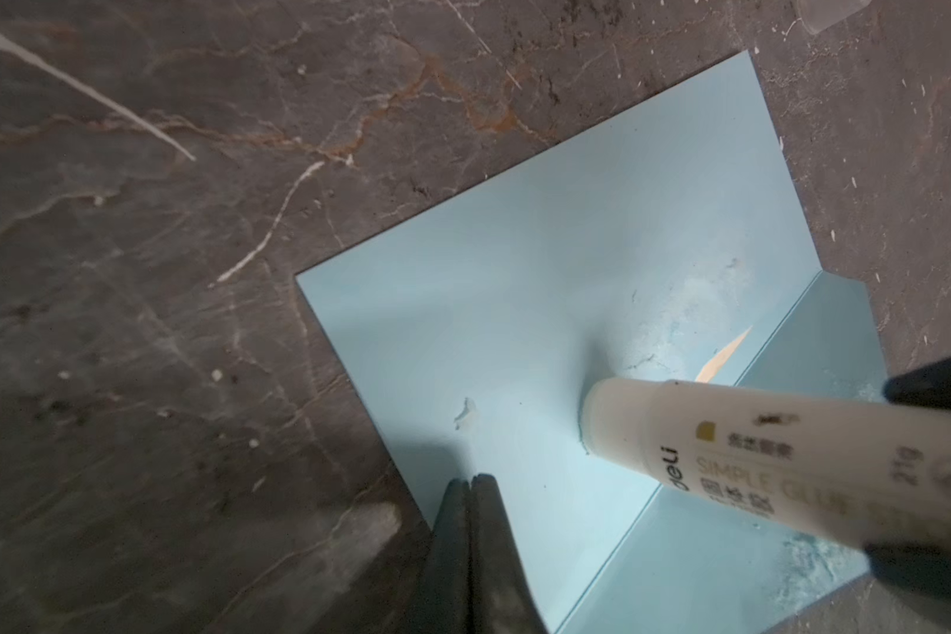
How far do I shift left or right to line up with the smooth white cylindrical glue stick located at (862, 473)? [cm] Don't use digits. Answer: Right by seven centimetres.
